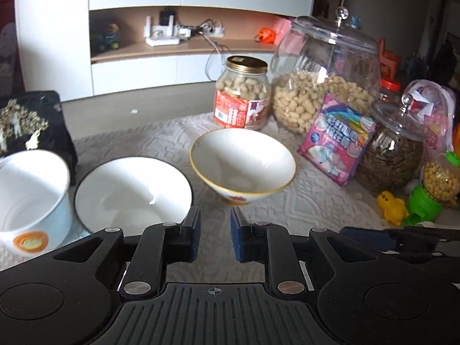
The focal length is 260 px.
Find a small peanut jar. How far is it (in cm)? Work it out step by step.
Location: (242, 93)
Endpoints: (215, 90), (270, 94)
Size in pixels = √((270 − 215)² + (94 − 90)²) = 55 px
True size ≈ 11.7 cm
Depth = focal length × true size ÷ size in pixels = 260 × 11.7 ÷ 55 = 55.3 cm
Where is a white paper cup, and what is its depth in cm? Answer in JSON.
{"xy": [22, 198], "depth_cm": 30.4}
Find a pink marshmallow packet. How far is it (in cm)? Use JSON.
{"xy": [335, 142], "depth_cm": 45.7}
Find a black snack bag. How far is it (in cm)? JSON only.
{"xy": [3, 132], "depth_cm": 28.1}
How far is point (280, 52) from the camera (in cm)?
54.8
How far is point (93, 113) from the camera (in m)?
1.393
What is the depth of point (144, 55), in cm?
157.2
